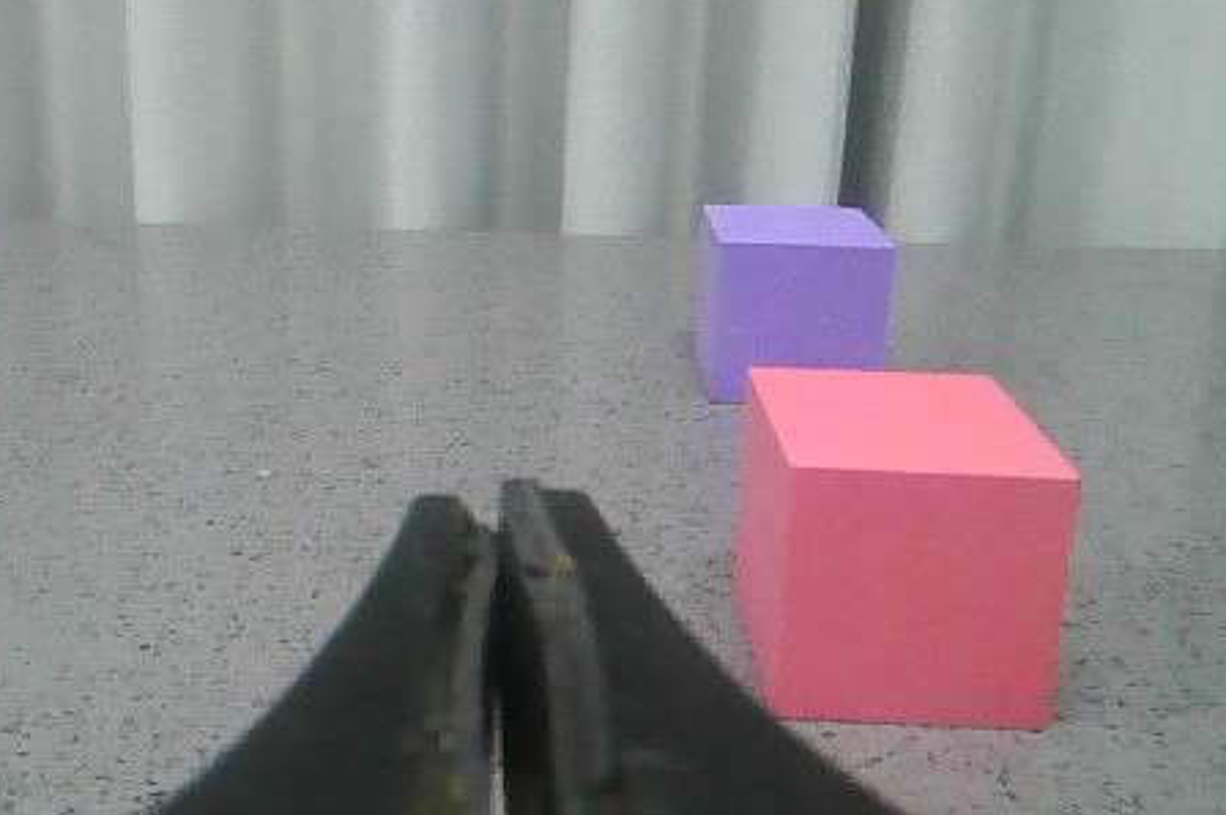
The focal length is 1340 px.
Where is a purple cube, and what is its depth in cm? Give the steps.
Position in the image: (797, 274)
Opposite edges: (699, 303), (890, 303)
Size in the image = 890 − 699 = 191 px
True size ≈ 6.6 cm
Depth = focal length × true size / size in the image = 1340 × 6.6 / 191 = 46.3 cm
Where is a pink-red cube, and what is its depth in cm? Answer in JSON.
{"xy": [907, 499], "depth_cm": 28.0}
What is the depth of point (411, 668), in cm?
8.7
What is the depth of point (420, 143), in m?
0.713
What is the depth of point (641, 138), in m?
0.720
